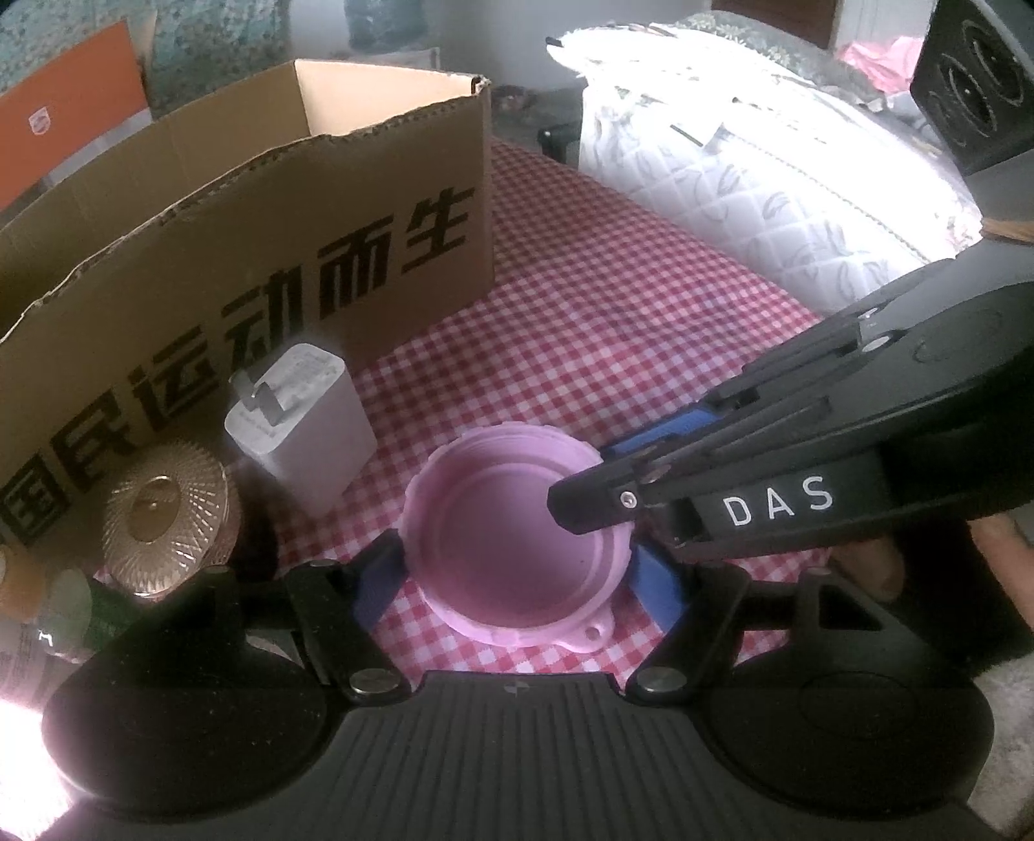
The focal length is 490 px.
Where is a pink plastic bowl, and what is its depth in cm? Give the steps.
Location: (510, 537)
Edges: (400, 516), (631, 554)
Size in pixels = sqrt((631 - 400)^2 + (554 - 516)^2) = 234 px
Physical size ≈ 7.0 cm
Depth = focal length * physical size / size in pixels = 490 * 7.0 / 234 = 14.7 cm
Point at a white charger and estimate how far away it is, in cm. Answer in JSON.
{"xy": [304, 420], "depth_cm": 13.7}
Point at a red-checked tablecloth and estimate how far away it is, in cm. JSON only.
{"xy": [614, 323], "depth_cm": 22.1}
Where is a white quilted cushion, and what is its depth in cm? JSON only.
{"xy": [762, 168], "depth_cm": 42.4}
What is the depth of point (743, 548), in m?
0.076
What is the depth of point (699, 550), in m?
0.084
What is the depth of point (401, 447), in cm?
18.3
